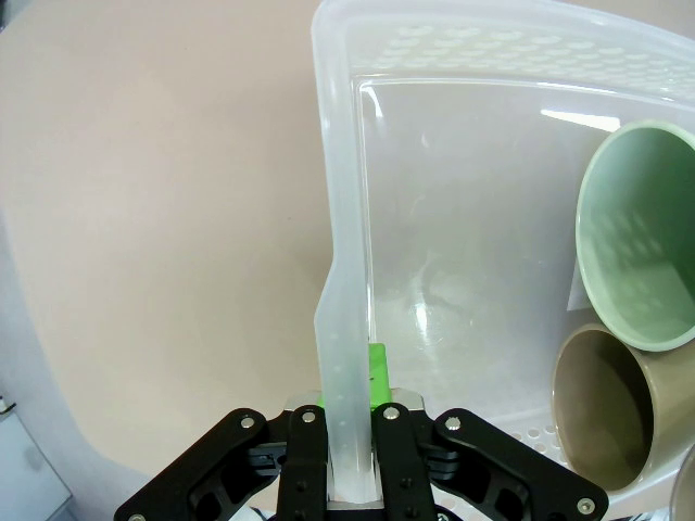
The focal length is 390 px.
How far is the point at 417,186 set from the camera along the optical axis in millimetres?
219

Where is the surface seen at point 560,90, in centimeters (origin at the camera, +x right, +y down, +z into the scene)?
(11.9, -9.8, 18.2)

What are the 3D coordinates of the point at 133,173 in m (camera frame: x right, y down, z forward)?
(-0.171, -0.074, 0.277)

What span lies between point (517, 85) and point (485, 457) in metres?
0.187

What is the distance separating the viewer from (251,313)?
0.942ft

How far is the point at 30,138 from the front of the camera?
299mm

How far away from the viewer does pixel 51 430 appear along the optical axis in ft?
1.591

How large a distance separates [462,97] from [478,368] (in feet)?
0.571

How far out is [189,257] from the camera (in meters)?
0.286

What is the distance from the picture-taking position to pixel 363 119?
8.26 inches

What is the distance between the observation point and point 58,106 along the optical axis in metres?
0.278

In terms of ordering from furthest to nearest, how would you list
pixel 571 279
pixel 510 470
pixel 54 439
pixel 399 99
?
pixel 54 439 > pixel 571 279 > pixel 399 99 > pixel 510 470

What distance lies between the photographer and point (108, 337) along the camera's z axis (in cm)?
34.7

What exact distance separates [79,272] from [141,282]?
92mm

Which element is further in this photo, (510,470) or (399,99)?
(399,99)

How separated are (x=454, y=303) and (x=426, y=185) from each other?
3.01 inches

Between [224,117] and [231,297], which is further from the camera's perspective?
[231,297]
